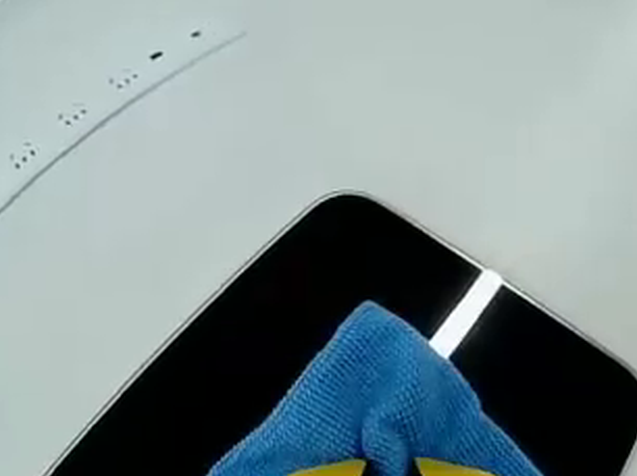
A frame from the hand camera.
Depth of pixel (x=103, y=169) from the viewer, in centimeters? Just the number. 22.2
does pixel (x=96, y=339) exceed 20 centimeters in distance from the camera No
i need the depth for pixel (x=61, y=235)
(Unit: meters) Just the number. 0.198
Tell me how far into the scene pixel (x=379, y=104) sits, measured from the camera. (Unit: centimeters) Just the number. 23.2
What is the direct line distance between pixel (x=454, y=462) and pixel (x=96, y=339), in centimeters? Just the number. 14.5
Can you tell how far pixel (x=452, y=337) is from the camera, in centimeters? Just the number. 15.0
